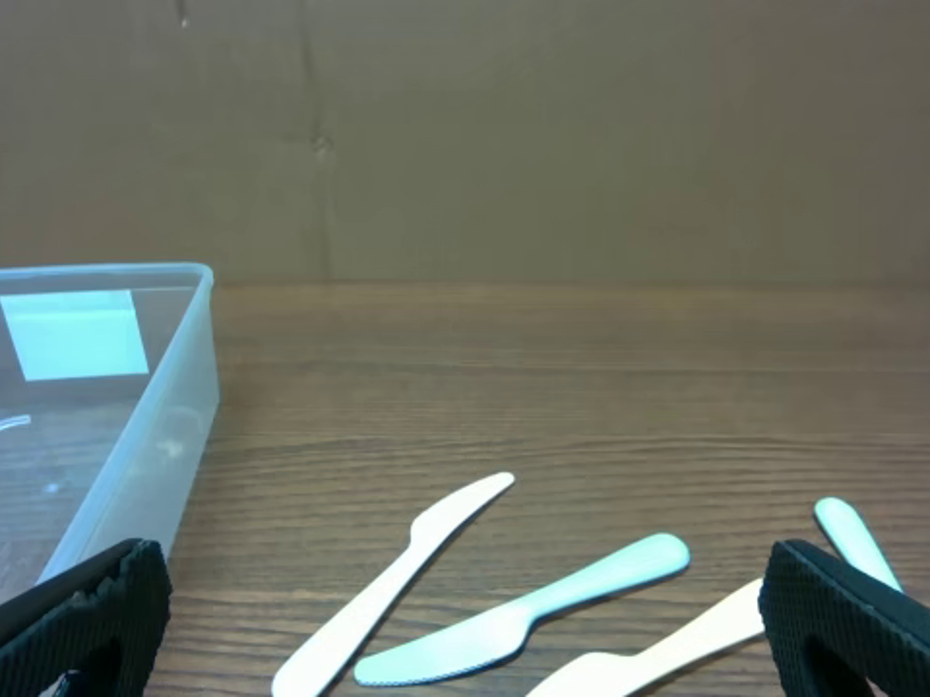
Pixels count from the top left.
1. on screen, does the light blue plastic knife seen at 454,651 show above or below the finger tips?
Below
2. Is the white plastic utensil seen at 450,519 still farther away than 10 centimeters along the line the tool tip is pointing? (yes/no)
Yes
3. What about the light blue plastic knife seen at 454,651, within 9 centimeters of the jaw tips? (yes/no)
No
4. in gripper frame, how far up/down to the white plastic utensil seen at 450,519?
Down by 16.0 centimeters
